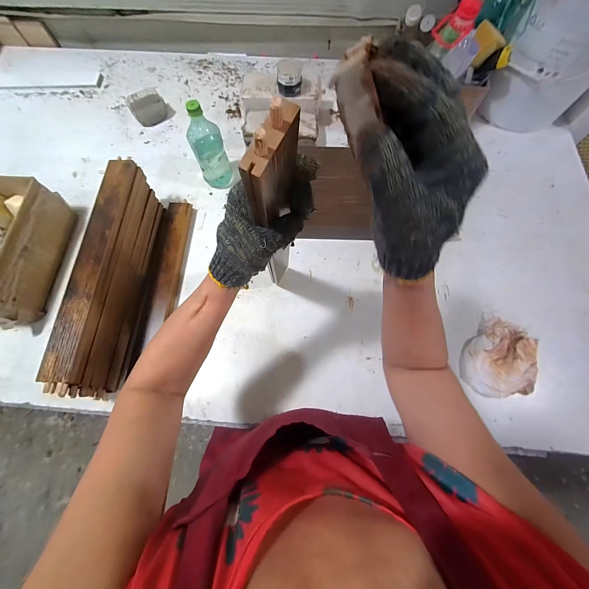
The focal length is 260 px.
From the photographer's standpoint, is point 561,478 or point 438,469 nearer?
point 438,469

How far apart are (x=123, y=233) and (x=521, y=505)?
686 millimetres

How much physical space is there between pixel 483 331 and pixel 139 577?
0.675 m

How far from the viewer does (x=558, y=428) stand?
1.786ft

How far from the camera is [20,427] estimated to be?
126.1cm

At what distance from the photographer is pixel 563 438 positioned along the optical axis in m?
0.534

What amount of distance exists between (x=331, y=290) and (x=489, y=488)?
45.1cm

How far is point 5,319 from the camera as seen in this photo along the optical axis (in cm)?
54.6

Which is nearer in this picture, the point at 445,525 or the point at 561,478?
the point at 445,525

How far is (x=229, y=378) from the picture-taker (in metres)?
0.558

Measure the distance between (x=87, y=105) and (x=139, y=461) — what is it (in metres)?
1.112

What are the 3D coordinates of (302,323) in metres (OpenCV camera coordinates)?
(0.020, 0.067, 0.593)

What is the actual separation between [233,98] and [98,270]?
2.379ft

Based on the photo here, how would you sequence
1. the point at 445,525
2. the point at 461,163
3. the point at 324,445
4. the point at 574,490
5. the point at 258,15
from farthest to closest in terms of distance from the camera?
the point at 574,490 > the point at 258,15 > the point at 324,445 > the point at 445,525 > the point at 461,163

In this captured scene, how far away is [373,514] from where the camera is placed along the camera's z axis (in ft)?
0.636

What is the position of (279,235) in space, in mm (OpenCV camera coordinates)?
(-14, -54, 238)

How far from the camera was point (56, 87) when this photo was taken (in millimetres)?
863

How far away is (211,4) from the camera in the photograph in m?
0.847

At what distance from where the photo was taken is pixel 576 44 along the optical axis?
600 mm

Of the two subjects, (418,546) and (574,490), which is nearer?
(418,546)

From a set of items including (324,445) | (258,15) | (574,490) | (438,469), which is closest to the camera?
(438,469)

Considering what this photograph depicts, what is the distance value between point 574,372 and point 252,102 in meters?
1.039

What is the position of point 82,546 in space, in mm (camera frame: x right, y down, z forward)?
(-136, 162, 165)
